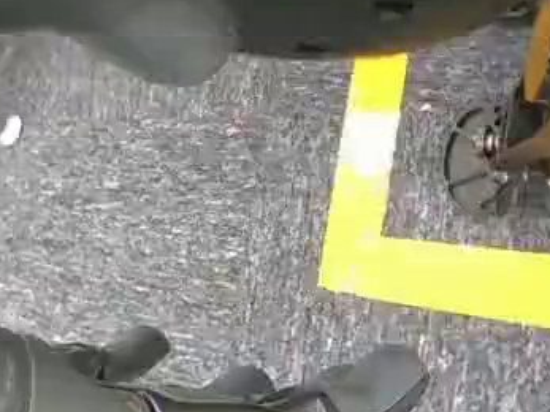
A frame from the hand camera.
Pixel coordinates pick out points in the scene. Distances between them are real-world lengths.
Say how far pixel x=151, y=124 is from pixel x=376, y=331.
41.1 cm
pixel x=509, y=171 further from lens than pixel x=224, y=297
No
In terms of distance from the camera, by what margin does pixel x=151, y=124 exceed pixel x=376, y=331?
21.1 cm
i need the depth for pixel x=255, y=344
76.1 cm
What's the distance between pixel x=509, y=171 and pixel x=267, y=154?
28.6 cm
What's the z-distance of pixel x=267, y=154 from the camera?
79.7 cm
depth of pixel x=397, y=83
72.5 cm
